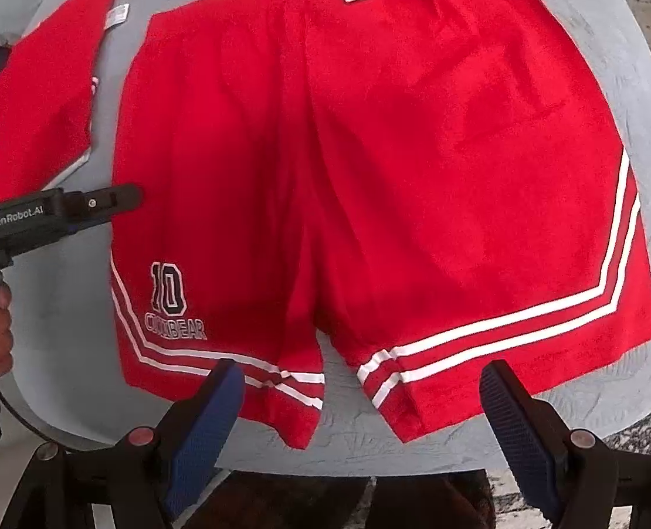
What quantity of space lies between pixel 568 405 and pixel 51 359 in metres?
0.475

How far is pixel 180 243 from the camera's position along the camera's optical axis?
218 mm

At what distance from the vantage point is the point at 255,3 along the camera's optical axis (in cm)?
19.3

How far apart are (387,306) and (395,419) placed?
2.51 inches

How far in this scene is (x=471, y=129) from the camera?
165mm

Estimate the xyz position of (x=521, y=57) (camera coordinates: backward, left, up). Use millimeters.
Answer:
(-154, -105, 115)

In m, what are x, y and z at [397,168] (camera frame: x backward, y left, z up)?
(-0.172, -0.035, 0.048)

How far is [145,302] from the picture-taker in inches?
9.20

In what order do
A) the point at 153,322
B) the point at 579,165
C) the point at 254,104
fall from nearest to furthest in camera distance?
the point at 579,165 → the point at 254,104 → the point at 153,322

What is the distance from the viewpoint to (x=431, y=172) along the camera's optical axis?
0.558ft

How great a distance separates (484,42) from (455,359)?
17.4cm

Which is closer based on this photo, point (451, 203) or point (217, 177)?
point (451, 203)

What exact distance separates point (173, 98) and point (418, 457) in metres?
0.287

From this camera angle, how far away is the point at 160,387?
238mm

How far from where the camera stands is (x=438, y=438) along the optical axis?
0.201 m

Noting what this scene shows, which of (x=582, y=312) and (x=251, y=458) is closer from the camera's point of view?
(x=582, y=312)

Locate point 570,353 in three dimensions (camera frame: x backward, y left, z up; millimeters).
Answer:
(-164, -134, -50)

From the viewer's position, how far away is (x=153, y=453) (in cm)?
7.0

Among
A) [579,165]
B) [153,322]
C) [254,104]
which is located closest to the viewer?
[579,165]

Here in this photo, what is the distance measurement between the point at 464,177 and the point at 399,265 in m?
0.055

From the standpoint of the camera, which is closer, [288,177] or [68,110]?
[288,177]

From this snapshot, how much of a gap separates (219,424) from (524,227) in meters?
0.163

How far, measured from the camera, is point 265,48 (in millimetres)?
190
